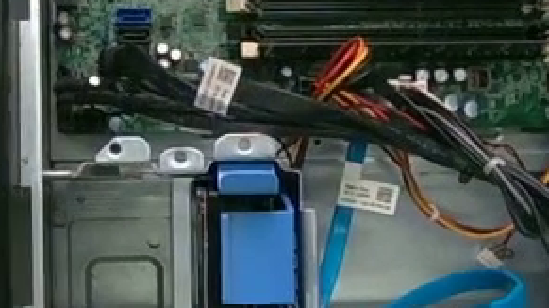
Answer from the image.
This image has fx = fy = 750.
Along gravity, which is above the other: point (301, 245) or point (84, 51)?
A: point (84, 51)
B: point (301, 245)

B

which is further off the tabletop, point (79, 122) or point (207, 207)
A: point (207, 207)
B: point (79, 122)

A

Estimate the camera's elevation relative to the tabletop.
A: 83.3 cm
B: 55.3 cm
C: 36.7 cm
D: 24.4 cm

C

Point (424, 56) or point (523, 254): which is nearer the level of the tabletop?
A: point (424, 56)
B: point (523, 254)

B

